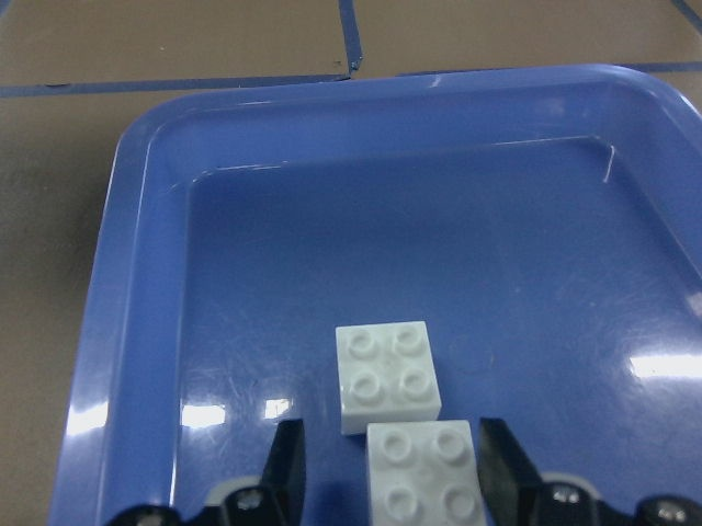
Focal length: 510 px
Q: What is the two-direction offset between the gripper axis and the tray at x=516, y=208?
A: right by 6 centimetres / up by 8 centimetres
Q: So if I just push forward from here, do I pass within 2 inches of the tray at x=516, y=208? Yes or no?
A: no
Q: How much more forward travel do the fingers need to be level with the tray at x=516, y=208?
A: roughly 9 centimetres
